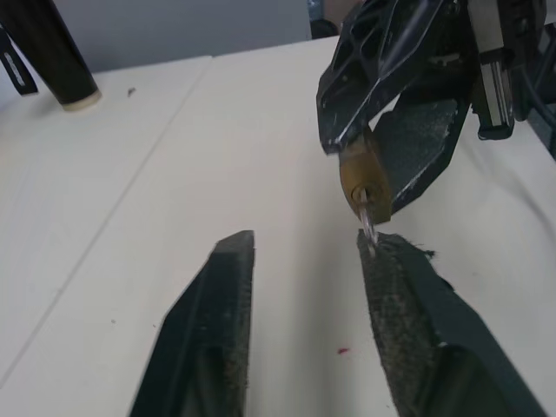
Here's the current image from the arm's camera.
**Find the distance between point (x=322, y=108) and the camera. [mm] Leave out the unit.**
101

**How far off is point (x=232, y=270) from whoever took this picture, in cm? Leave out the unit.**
7.9

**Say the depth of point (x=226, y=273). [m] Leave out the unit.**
0.078

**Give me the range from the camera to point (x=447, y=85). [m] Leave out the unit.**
0.121

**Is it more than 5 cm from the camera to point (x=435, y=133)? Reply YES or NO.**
YES

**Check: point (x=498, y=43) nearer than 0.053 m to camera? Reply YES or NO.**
NO

